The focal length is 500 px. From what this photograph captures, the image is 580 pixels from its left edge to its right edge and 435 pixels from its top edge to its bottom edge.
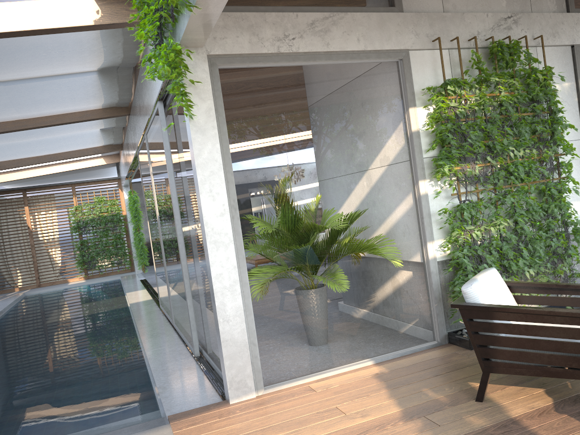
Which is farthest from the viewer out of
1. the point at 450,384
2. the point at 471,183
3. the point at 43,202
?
the point at 43,202

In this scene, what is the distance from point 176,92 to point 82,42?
287 centimetres

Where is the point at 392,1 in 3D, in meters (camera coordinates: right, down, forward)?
(0.91, -1.92, 4.45)

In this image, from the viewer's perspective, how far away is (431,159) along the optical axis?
454 centimetres

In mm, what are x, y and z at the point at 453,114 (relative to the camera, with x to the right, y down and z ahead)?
(1456, -918, 4460)

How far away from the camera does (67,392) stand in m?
4.95

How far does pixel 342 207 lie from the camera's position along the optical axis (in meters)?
4.24

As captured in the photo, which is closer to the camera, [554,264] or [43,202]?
[554,264]

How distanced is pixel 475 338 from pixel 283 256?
1560mm

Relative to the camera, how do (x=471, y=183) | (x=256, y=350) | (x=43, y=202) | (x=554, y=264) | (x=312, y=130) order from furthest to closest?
(x=43, y=202), (x=554, y=264), (x=471, y=183), (x=312, y=130), (x=256, y=350)

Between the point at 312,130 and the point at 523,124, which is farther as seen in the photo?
the point at 523,124

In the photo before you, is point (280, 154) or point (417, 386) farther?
point (280, 154)

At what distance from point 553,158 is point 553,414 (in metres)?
2.93

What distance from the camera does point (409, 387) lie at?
3.65 meters

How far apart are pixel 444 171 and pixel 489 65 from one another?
1.15 meters

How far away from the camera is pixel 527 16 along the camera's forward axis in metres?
4.92

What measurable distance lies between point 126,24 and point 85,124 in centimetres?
519

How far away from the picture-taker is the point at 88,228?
1591 cm

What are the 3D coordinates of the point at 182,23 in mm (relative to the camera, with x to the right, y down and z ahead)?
(-736, -1330, 3443)

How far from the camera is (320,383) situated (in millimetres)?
3985

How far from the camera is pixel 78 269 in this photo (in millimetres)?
15711

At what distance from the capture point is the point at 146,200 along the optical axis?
27.1ft

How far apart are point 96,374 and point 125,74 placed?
4159mm
